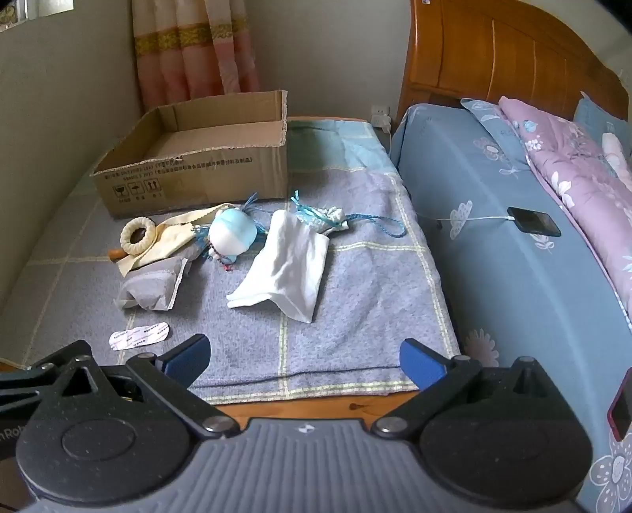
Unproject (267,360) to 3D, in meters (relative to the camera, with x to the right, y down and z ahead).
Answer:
(-0.032, 0.074, 0.235)

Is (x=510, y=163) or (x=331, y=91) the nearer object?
(x=510, y=163)

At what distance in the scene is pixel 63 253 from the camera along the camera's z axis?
30.9cm

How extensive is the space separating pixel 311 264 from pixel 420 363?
0.18 meters

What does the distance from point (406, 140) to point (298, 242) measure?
964 mm

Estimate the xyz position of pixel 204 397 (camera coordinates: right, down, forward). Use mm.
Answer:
(-81, 102, 211)

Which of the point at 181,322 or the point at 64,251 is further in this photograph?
the point at 64,251

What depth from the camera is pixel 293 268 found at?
0.26m

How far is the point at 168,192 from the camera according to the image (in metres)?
0.33

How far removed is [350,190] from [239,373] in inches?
10.36

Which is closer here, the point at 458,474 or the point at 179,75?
the point at 458,474

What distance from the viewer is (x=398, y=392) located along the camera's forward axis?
0.22 meters

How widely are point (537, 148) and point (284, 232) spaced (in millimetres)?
882

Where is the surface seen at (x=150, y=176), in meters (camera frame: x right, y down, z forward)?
(-0.187, -0.113, 0.305)

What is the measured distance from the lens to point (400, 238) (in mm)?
326

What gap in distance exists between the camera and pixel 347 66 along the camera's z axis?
1003mm

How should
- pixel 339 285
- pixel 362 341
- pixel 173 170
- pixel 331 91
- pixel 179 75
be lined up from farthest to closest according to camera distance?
pixel 331 91 → pixel 179 75 → pixel 173 170 → pixel 339 285 → pixel 362 341

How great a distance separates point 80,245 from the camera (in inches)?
12.47

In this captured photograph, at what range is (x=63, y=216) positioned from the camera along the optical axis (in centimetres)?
36.0

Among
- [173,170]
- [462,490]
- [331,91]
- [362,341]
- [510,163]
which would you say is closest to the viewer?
[462,490]

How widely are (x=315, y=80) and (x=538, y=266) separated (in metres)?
1.07

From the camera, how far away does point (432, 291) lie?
10.94 inches

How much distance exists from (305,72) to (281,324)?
3.769ft
